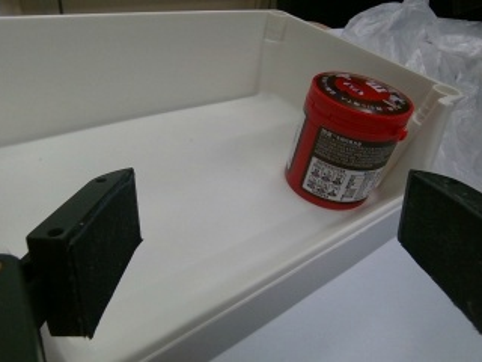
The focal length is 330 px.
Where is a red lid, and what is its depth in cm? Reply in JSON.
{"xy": [354, 100], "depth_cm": 19.1}
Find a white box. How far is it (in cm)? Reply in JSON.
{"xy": [64, 98], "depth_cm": 24.2}
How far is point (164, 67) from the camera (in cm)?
27.7
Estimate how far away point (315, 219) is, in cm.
22.0
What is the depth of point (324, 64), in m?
0.289
